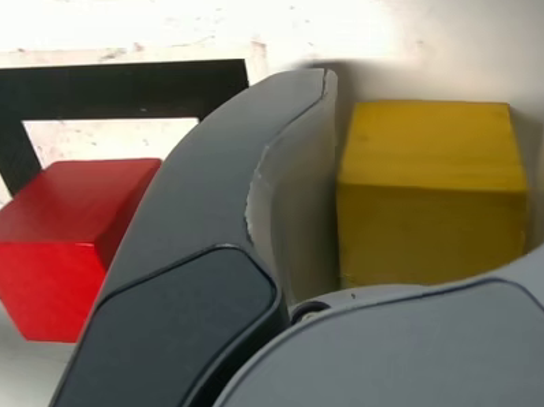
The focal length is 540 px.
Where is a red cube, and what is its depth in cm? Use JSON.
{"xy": [44, 250], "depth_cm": 14.1}
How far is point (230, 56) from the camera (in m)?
0.149
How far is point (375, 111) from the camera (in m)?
0.142
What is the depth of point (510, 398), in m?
0.051
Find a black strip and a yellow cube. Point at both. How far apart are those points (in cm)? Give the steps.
Black strip: pixel (185, 89), depth ≈ 15.6 cm
Yellow cube: pixel (431, 178), depth ≈ 11.6 cm
Offset across the image ≈ 6.8 cm
Depth offset = 15.6 − 11.6 = 4.0 cm
Straight-line distance = √(offset across the image² + depth offset²) = √(6.8² + 4.0²) = 7.9 cm
